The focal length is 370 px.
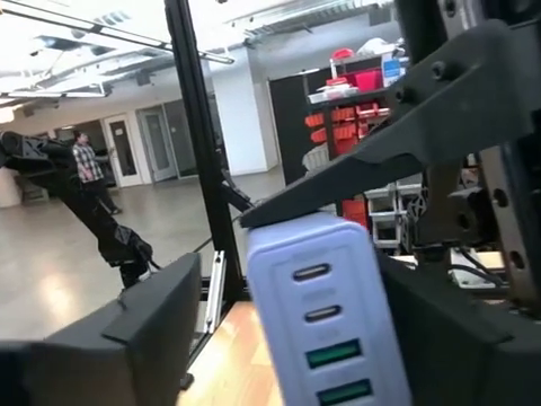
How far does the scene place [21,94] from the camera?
4580mm

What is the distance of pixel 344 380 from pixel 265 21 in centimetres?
519.3

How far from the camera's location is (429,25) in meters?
0.14

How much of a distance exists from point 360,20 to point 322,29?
47.5 centimetres

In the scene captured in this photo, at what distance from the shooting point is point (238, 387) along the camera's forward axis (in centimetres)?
47.7

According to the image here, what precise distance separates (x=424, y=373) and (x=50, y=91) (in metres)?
5.80

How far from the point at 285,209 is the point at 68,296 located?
327.3 cm

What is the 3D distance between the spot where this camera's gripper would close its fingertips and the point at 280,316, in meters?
0.03

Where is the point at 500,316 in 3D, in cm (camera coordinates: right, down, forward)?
(4.2, 2.1, 6.9)

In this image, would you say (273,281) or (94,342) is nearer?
(94,342)

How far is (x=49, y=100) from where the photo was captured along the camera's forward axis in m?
4.94

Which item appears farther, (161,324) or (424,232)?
(424,232)

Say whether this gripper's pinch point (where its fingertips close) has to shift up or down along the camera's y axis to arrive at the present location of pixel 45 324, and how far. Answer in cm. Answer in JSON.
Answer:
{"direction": "down", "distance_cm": 82.5}

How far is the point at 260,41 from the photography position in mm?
5101

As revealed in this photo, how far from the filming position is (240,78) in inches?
209.60

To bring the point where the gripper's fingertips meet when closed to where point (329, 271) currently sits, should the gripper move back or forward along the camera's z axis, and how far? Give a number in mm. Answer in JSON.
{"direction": "back", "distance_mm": 27}

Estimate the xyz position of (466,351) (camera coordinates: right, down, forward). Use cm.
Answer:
(3.4, 2.6, 6.5)

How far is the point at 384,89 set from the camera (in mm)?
2097

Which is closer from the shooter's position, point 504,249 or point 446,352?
point 446,352

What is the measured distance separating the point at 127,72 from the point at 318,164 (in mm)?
3542

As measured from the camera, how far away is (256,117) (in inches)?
213.17

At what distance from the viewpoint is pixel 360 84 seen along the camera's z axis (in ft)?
7.44

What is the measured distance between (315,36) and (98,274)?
3997 millimetres

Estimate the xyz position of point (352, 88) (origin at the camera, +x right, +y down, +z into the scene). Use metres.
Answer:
(0.518, -0.733, 2.374)

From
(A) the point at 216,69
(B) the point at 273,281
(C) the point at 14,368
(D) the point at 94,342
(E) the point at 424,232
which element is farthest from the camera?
(A) the point at 216,69

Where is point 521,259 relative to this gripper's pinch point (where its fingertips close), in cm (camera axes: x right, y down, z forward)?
(8.2, 0.0, 1.8)

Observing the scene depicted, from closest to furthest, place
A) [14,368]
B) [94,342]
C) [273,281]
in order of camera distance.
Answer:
[14,368], [94,342], [273,281]
